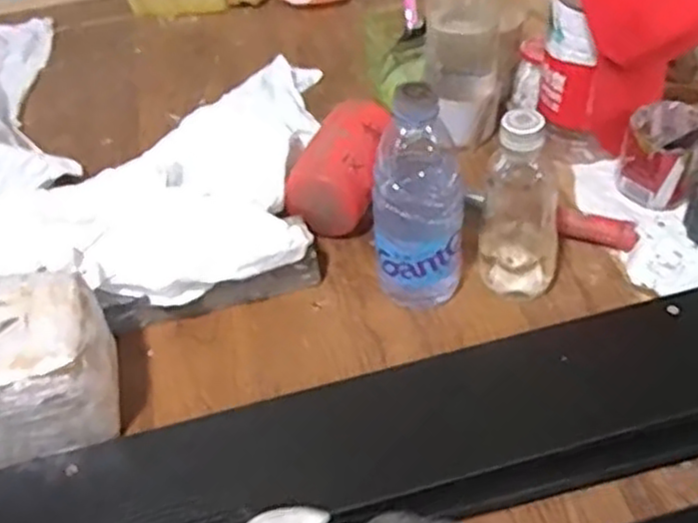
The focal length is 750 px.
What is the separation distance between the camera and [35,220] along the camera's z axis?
25.38 inches

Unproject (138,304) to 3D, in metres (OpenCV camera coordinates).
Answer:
(-0.174, 0.036, 0.618)

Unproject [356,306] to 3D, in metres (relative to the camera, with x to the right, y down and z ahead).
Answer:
(0.007, 0.039, 0.638)

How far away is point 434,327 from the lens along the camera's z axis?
0.615m

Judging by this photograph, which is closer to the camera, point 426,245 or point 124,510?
point 124,510

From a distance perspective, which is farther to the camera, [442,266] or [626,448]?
[442,266]

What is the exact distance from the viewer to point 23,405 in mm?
496

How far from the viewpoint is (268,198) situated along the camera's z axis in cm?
68.1

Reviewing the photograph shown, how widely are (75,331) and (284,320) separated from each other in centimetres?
17.8

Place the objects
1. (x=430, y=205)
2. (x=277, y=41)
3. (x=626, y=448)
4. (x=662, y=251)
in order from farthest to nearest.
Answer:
(x=277, y=41) → (x=662, y=251) → (x=430, y=205) → (x=626, y=448)

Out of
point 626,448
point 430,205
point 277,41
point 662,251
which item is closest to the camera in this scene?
point 626,448

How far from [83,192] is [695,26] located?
54.3 centimetres

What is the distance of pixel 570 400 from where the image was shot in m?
0.511

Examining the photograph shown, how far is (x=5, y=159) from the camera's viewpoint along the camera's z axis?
0.732m

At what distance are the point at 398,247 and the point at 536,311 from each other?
13.5 centimetres

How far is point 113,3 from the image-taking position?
3.444ft

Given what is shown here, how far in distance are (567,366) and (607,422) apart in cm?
5.1

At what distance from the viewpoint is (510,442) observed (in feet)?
1.620

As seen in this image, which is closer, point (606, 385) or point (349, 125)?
point (606, 385)

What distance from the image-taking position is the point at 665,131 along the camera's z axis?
71.1 cm

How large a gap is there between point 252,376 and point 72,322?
0.146 meters

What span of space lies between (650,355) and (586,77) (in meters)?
0.275

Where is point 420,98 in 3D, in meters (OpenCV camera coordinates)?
(0.050, -0.114, 0.524)
